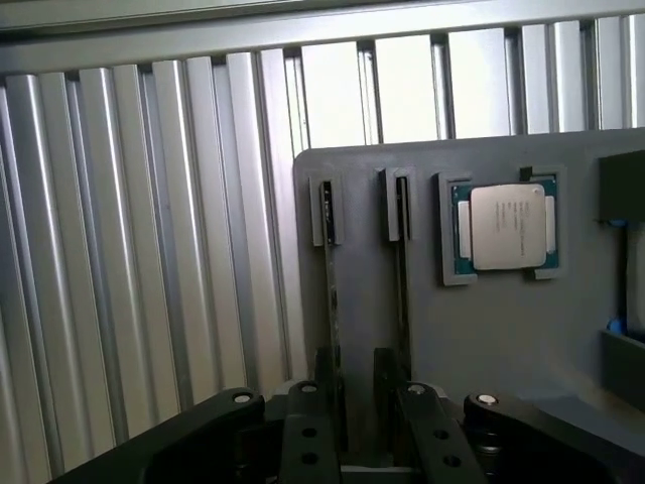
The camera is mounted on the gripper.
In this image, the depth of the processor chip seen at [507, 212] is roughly 19.6 centimeters.
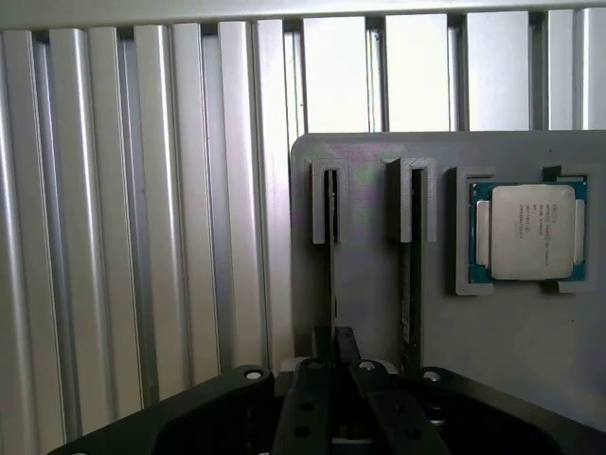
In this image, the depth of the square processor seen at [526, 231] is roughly 16.2 centimeters.
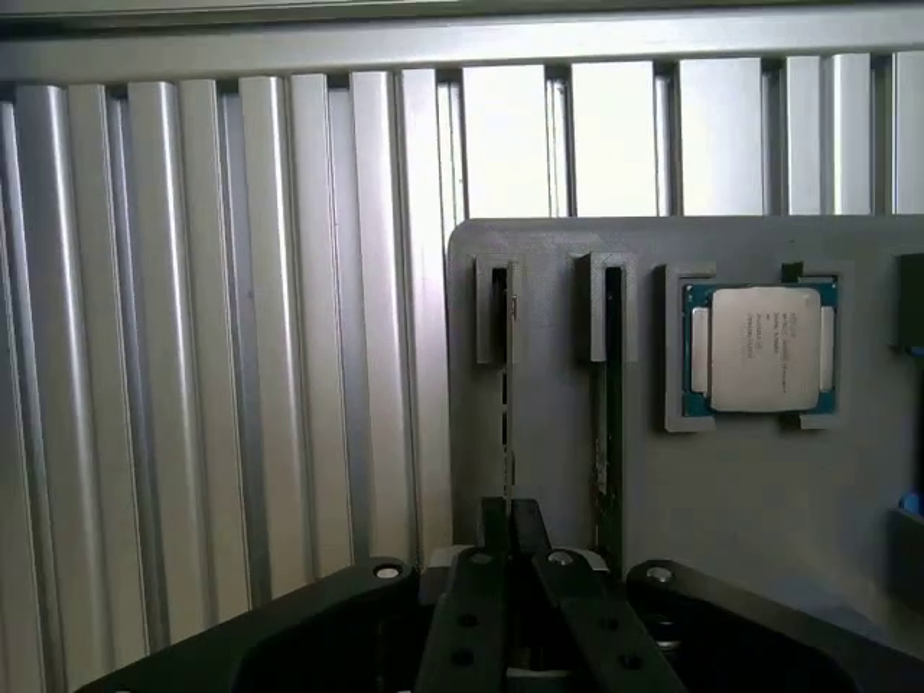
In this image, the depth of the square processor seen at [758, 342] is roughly 18.8 centimeters.
